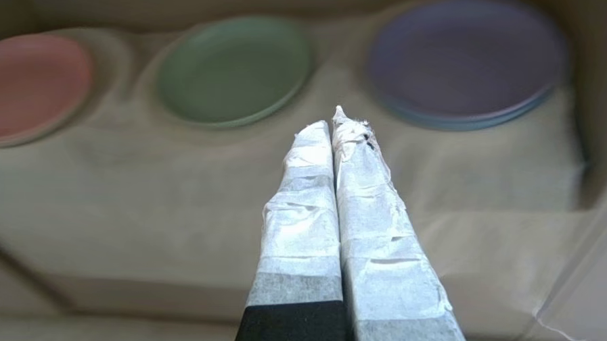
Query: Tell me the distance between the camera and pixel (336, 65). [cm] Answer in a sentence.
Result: The photo places pixel (336, 65) at a depth of 50.6 cm.
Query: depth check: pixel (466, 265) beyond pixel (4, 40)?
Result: Nope.
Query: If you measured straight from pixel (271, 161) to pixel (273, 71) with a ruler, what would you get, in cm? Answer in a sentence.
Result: The estimated distance from pixel (273, 71) to pixel (271, 161) is 12.9 cm.
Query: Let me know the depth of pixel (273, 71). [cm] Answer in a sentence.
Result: The distance from the camera to pixel (273, 71) is 52.7 cm.
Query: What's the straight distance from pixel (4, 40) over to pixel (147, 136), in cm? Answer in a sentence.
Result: Measured point to point, pixel (4, 40) and pixel (147, 136) are 28.7 cm apart.
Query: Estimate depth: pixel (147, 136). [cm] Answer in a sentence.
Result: Seen from the camera, pixel (147, 136) lies at a depth of 49.8 cm.
